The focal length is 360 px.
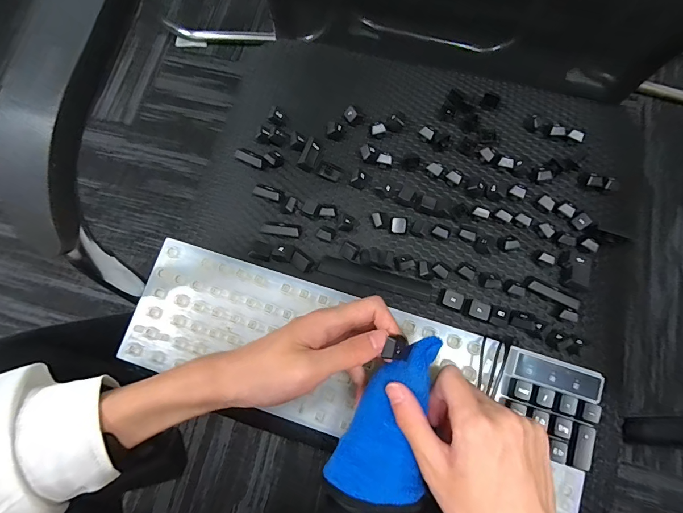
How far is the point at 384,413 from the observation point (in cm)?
27.3

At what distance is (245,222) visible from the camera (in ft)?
1.30

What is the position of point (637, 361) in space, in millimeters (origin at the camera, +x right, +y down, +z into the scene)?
(649, 230, 797)

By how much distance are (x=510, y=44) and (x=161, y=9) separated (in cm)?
95.5

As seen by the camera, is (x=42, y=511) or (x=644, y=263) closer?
(x=42, y=511)

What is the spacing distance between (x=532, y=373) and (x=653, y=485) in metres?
0.71

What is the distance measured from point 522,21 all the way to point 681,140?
0.50 m

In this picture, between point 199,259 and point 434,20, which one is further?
point 434,20

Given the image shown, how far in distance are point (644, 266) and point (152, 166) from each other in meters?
1.22

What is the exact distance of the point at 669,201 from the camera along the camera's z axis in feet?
2.87

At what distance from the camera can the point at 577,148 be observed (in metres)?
0.40

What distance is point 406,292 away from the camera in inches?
14.46

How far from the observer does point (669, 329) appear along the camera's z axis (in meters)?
0.79

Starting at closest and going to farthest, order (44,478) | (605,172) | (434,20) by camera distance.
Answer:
(44,478) → (605,172) → (434,20)

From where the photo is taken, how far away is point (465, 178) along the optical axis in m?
0.40

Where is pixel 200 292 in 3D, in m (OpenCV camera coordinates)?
(-0.138, 0.035, 0.356)

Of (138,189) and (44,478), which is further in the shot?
(138,189)

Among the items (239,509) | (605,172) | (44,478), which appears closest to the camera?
(44,478)

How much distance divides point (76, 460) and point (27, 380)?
79 mm

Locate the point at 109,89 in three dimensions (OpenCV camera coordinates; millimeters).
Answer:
(-620, -447, 970)

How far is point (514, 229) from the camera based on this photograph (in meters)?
0.39

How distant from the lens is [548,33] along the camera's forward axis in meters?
0.90

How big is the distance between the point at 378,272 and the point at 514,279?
13.7 cm
